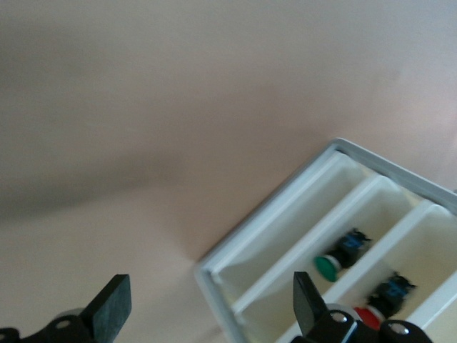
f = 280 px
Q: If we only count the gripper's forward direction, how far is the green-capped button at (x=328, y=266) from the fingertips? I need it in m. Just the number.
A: 0.186
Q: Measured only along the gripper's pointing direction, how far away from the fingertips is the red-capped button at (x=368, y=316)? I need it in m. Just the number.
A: 0.163
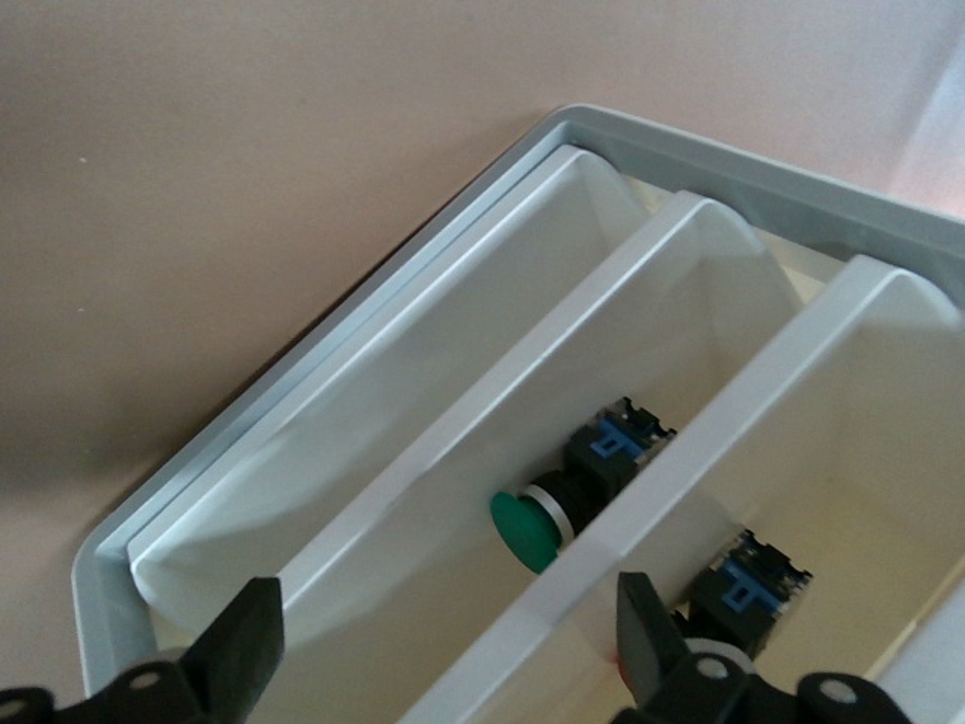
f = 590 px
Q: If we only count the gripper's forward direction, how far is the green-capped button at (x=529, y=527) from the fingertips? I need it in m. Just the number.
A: 0.054
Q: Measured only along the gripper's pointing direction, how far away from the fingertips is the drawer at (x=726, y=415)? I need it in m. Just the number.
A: 0.006
